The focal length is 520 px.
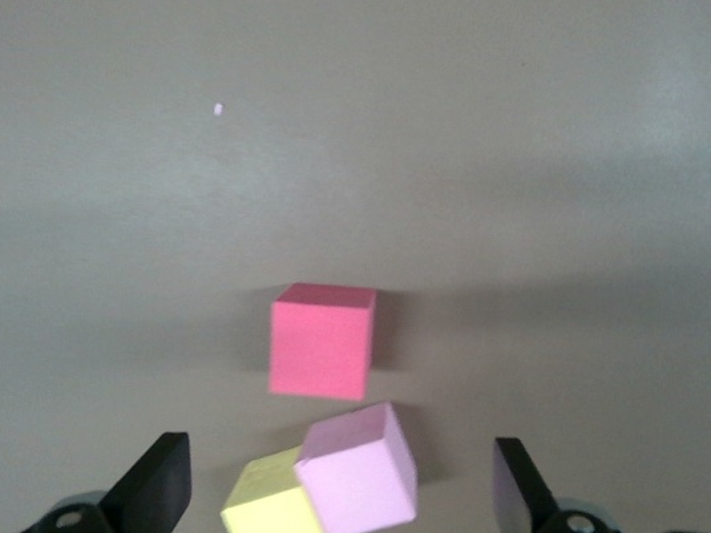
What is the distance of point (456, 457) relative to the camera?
38.7 cm

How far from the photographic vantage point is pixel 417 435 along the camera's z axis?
15.27 inches

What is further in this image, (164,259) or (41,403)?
(41,403)

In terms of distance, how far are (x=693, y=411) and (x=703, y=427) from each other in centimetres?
1.5

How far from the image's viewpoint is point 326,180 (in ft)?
1.20

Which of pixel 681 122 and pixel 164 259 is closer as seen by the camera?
pixel 681 122

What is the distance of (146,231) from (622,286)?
34.5cm

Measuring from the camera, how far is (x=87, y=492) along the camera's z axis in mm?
423

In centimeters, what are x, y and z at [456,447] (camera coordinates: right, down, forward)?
(7.7, 13.7, 38.6)

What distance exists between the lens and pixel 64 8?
0.36 metres

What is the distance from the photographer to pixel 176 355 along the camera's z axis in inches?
15.65

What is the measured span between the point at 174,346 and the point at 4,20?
25.9cm

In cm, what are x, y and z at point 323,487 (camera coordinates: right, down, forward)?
(-2.1, 14.5, 33.7)

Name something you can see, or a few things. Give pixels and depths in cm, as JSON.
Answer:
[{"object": "red block", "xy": [322, 339], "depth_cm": 32.1}]

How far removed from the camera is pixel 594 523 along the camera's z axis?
10.2cm

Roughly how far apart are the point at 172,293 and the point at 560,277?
0.930ft

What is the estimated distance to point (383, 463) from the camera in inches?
12.98

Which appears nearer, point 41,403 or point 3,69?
point 3,69
